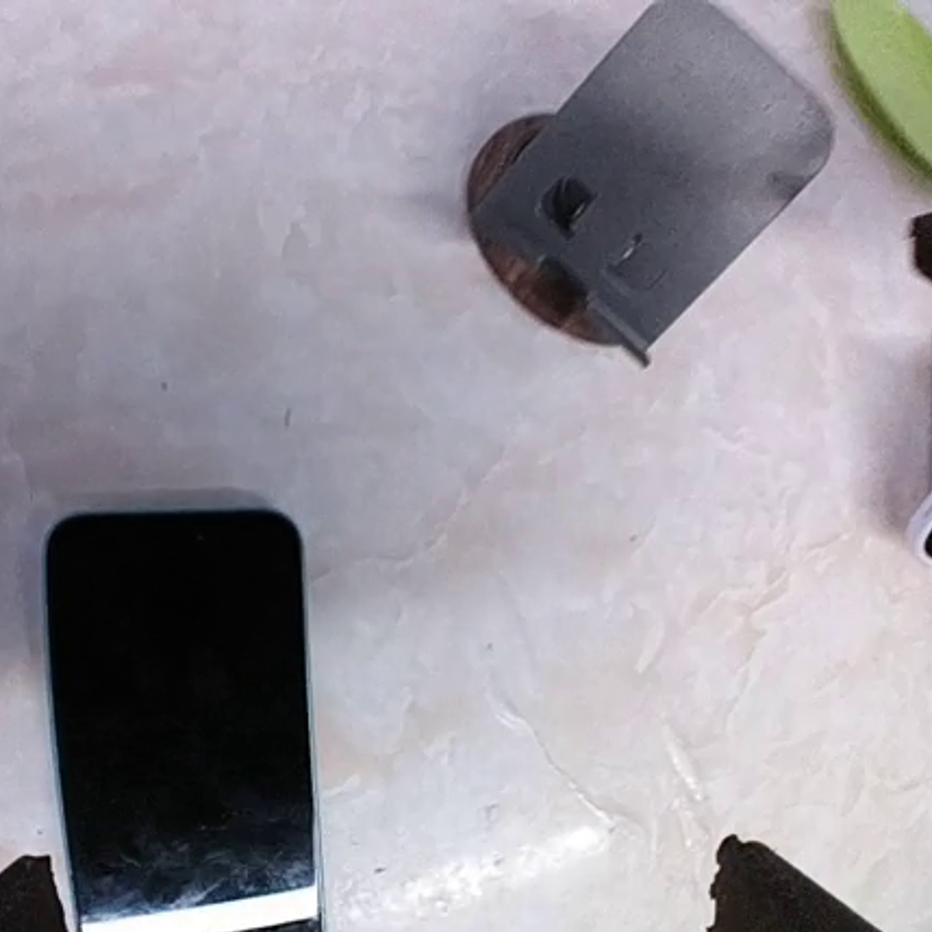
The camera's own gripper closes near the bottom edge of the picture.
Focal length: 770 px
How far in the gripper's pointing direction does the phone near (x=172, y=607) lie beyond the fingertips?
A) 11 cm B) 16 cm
A) 11 cm
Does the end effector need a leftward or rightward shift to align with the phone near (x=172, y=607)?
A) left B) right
A) left
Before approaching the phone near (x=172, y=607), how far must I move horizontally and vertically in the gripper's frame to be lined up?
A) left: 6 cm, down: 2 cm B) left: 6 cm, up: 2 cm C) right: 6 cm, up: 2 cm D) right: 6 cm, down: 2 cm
A) left: 6 cm, down: 2 cm
